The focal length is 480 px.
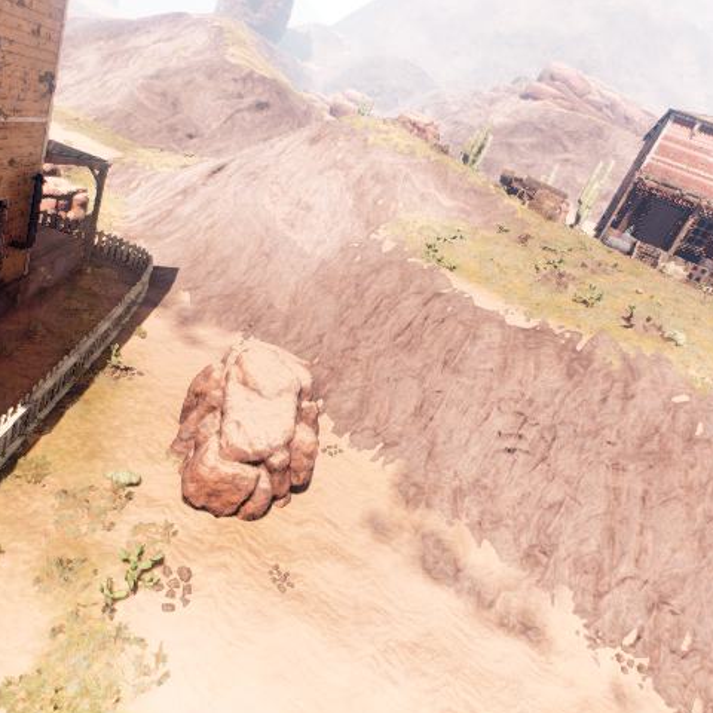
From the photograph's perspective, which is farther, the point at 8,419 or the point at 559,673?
the point at 559,673

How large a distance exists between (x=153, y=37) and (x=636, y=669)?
6984cm

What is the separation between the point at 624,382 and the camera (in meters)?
12.3

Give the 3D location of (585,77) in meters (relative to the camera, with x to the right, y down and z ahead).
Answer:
(30.88, -37.71, 62.34)

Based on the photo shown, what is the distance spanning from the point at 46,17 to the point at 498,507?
14.8m

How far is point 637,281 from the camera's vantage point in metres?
18.3

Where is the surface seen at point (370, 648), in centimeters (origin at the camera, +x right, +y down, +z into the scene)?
(23, 484, 825)

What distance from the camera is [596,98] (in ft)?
199

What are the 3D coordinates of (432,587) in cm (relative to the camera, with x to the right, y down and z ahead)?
(154, 464, 997)

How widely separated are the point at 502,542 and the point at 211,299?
39.5 feet

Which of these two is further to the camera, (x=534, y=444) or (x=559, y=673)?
(x=534, y=444)

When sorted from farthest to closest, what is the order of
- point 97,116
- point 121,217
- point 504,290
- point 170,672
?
1. point 97,116
2. point 121,217
3. point 504,290
4. point 170,672

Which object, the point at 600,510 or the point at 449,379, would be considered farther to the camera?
the point at 449,379

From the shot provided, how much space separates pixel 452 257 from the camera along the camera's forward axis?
16615 millimetres

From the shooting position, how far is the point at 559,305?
1444 cm

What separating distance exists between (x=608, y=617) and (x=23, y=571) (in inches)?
431

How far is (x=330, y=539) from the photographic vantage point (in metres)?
9.96

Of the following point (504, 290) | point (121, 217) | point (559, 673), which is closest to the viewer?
point (559, 673)

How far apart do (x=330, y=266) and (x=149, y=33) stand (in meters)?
58.5

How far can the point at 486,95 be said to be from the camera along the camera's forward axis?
204 ft

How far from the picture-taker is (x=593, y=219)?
48006mm

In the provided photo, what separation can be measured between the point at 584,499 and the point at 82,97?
5179cm

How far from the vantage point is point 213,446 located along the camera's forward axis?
9.24m
